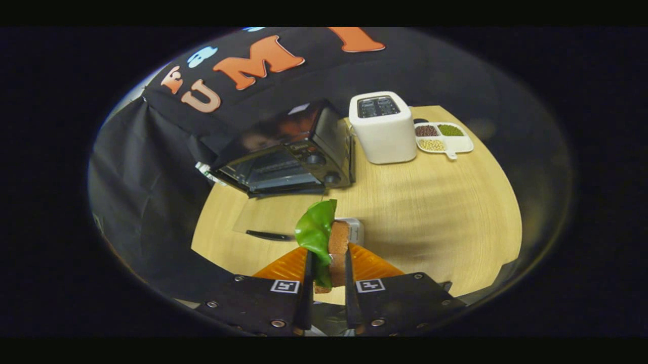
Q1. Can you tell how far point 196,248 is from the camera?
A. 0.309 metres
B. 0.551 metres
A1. B

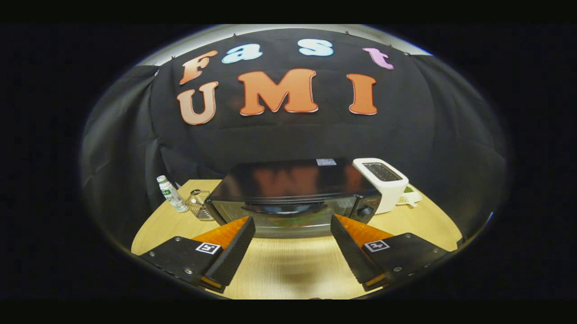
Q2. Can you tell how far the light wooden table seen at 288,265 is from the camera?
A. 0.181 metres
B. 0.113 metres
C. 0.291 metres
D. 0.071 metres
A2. C

